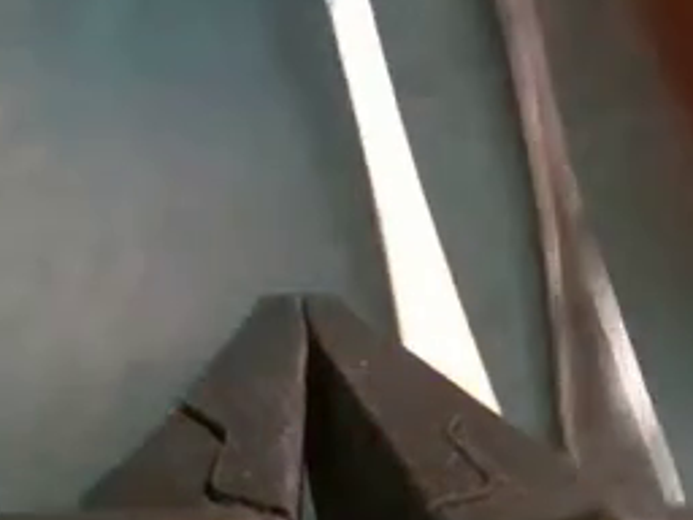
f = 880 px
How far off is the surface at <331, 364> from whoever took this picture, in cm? It's roughly 8.6 cm from the lens.
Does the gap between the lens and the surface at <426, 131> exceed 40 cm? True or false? false
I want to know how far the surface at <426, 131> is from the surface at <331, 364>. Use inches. I get 3.2 in.
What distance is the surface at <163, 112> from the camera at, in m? Looks like 0.152 m.
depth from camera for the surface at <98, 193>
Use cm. 14.7 cm or so.
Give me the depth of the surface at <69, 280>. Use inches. Approximately 5.6 in.
